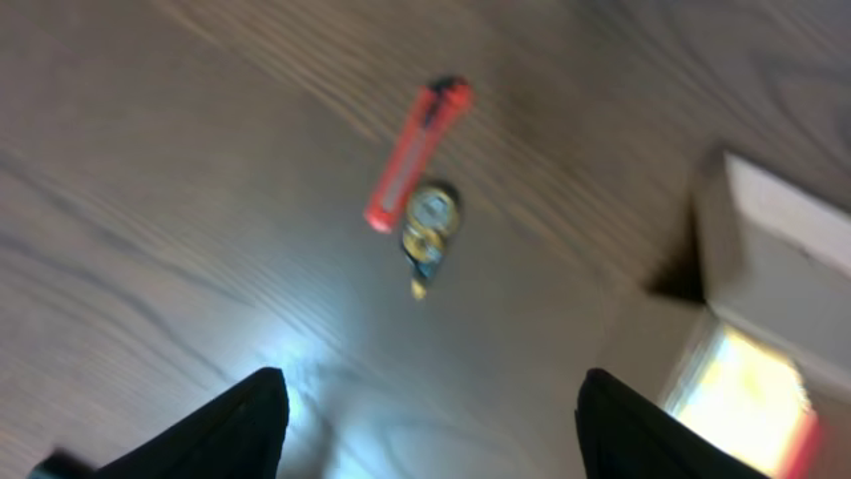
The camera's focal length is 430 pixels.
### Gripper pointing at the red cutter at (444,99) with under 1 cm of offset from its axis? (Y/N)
N

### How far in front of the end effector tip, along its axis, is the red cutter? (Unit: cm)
Roughly 32.5 cm

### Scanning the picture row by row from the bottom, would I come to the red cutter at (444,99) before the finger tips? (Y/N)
N

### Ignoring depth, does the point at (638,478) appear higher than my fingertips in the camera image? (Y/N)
N

